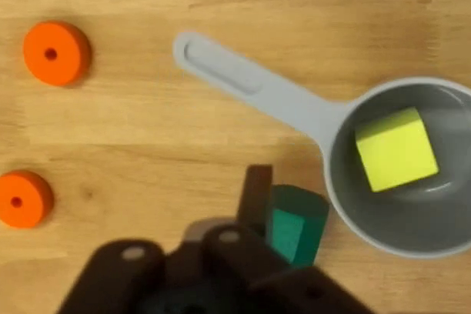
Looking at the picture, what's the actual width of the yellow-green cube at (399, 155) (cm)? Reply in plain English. Approximately 3.5 centimeters.
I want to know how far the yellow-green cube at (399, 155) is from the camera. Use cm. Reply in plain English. I'd say 28.0 centimeters.
